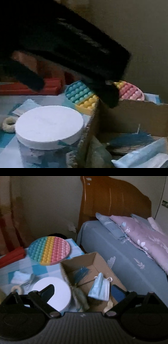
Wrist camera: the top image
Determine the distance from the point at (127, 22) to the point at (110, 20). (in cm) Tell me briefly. My estimate is 9.3 cm.
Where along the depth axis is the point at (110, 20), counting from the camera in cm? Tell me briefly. I'd say 116.1 cm.
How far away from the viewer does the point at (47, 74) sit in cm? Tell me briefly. It's roughly 76.1 cm from the lens.
